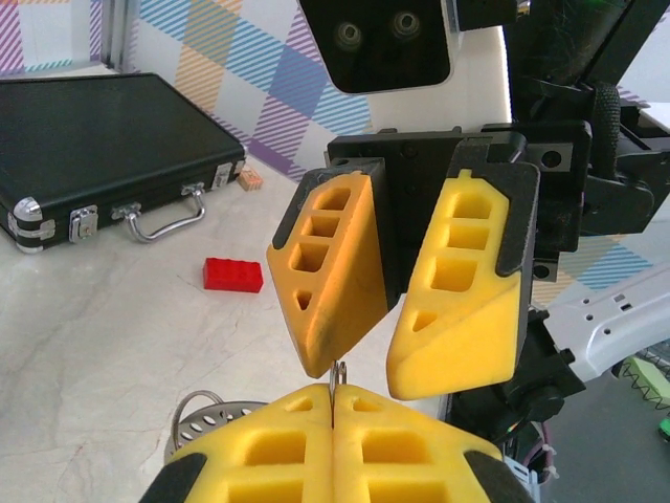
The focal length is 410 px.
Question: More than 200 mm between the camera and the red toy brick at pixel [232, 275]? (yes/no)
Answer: yes

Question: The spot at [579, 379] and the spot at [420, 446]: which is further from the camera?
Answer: the spot at [579, 379]

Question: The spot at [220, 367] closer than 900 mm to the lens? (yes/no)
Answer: yes

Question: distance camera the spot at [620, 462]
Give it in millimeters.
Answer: roughly 529 mm

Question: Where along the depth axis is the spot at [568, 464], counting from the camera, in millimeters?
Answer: roughly 493 mm

